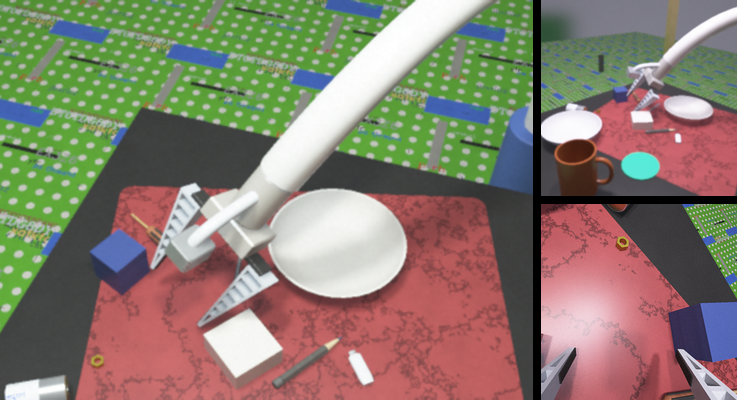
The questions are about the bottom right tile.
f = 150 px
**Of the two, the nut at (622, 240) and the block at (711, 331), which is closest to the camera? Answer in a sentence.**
Of the two, the nut at (622, 240) and the block at (711, 331), the one nearest the camera is the block.

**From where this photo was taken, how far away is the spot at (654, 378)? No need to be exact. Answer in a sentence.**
The spot at (654, 378) has a depth from the camera of 148mm.

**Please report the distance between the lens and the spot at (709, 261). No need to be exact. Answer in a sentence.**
From the lens, the spot at (709, 261) is about 220mm away.

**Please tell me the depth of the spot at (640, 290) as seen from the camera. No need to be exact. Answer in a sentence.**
Along the camera's viewing axis, the spot at (640, 290) is 165mm out.

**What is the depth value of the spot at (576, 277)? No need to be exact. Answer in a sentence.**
The camera's distance to the spot at (576, 277) comes out to 141mm.

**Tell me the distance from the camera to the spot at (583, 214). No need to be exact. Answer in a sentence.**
The camera sees the spot at (583, 214) at a depth of 160mm.

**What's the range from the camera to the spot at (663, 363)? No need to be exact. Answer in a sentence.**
Along the camera's viewing axis, the spot at (663, 363) is 155mm out.

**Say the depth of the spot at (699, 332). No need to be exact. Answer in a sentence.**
In this image, the depth of the spot at (699, 332) is roughly 132mm.

